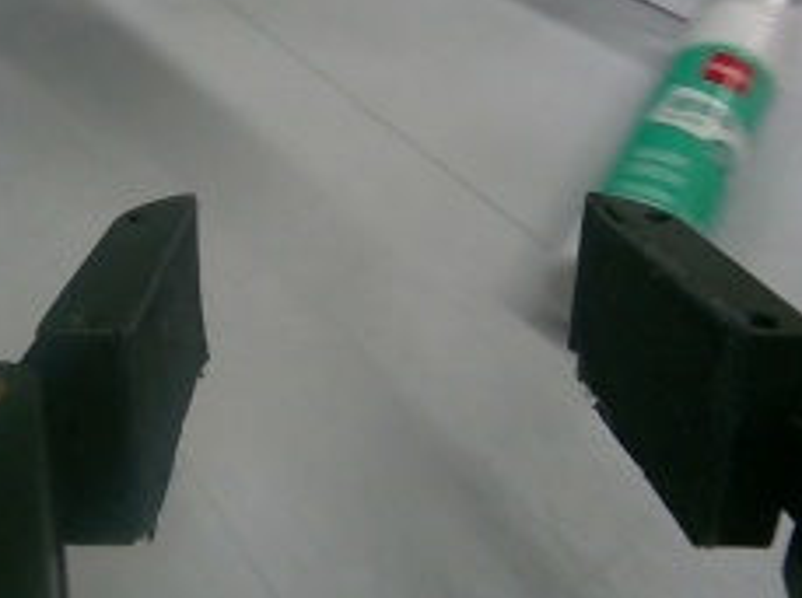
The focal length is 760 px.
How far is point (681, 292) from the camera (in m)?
0.076
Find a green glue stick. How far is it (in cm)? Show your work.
Pixel: (684, 152)
Edge pixels: (665, 79), (759, 126)
Size in pixels = sqrt((759 - 665)^2 + (126 - 79)^2) = 105 px
True size: about 2.2 cm
Depth = focal length * true size / size in pixels = 760 * 2.2 / 105 = 15.9 cm
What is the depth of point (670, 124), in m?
0.161
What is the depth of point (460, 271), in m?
0.175
